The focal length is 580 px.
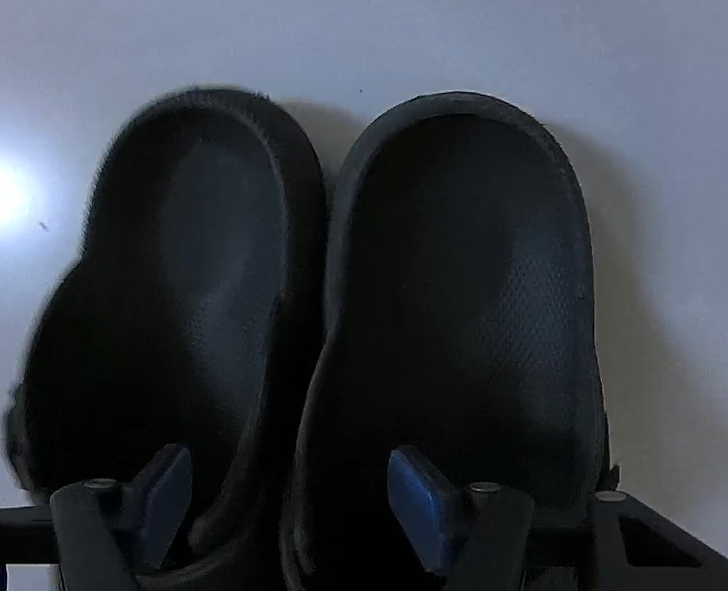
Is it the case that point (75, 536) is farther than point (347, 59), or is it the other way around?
point (347, 59)

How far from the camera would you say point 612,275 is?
9.00 inches

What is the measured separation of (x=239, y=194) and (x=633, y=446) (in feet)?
0.651

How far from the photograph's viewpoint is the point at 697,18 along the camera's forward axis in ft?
0.691

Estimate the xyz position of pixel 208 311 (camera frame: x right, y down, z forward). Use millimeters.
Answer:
(-57, 6, 206)

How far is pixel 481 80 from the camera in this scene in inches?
8.95

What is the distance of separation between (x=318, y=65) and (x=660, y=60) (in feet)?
0.498

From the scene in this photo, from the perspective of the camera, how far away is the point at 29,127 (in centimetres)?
25.5

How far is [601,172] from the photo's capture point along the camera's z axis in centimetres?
22.5

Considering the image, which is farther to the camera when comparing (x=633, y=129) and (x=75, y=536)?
(x=633, y=129)

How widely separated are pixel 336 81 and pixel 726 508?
271 mm

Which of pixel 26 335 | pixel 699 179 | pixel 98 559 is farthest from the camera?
pixel 26 335

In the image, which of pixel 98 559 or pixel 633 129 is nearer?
pixel 98 559

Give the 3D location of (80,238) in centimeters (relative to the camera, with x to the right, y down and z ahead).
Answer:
(-13.6, -2.9, 25.5)

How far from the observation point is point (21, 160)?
10.11 inches

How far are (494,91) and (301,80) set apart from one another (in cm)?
8.2

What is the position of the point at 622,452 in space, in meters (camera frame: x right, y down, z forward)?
(0.117, 0.068, 0.234)

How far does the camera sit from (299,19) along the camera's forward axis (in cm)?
23.3

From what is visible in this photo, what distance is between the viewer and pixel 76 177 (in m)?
0.253

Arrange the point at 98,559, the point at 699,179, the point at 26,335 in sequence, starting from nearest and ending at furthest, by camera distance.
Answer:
the point at 98,559 < the point at 699,179 < the point at 26,335

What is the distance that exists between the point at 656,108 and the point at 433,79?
0.099 metres

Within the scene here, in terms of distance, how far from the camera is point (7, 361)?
0.268 metres

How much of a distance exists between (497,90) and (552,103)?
0.078 ft
